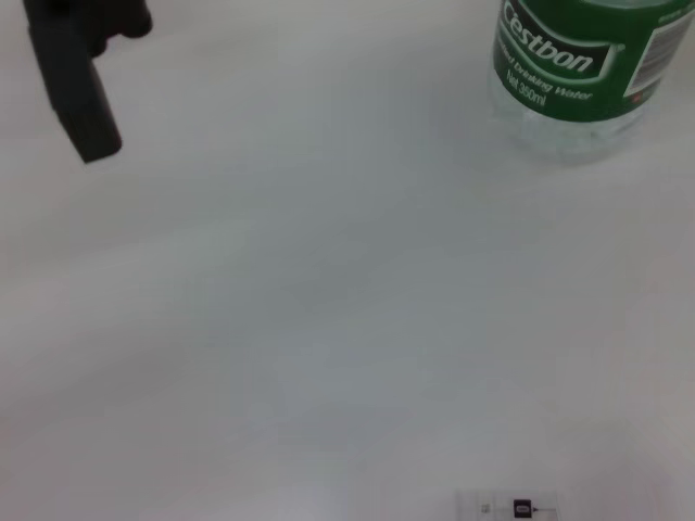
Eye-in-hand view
Which one is deeper in the image, point (613, 495) or point (653, 172)? That would be point (653, 172).
Between point (613, 495) and point (179, 264), what's the distance? Round it. About 7 inches.
Let me know the depth of point (179, 264). Round it. Maybe 10 inches.
What's the distance from my viewpoint to point (21, 241)? Round it. It's about 10 inches away.
How far does the camera sit from point (404, 77)? Round it. About 11 inches.
Point (111, 287) and point (648, 47): which one is nearer to the camera? Looks like point (648, 47).
Not the pixel distance, the real one: how far is point (653, 172) from point (21, 241)? Round it. My estimate is 10 inches.
